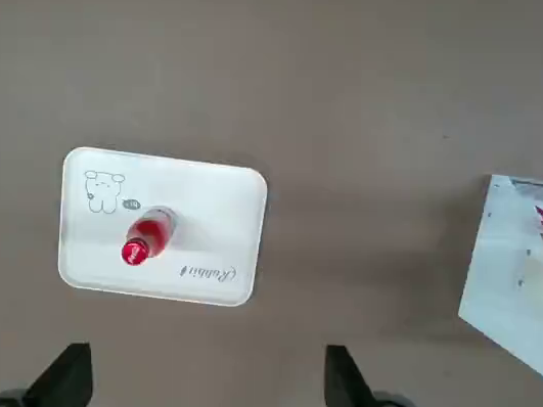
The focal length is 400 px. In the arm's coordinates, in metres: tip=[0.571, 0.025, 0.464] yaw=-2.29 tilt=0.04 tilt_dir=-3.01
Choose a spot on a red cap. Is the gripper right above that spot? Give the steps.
Red cap: at (135, 250)
Spot straight below the gripper: (221, 208)
Error right in the image ~ -0.094 m
Error up in the image ~ -0.024 m
Image right, in the arm's axes = (cos(yaw), sin(yaw)) = (cos(-2.29), sin(-2.29)) = (-0.659, -0.752)
Image up, in the arm's axes = (-sin(yaw), cos(yaw)) = (0.752, -0.659)
Move = error right * image right + error up * image up = -0.094 * (-0.659, -0.752) + (-0.024) * (0.752, -0.659) = (0.044, 0.087) m
New position = tip + move = (0.571, 0.025) + (0.044, 0.087) = (0.615, 0.112) m
Distance to move = sqrt(0.044**2 + 0.087**2) = 0.097 m
Lined up (within 0.02 m)? 0.097 >= 0.02, so no
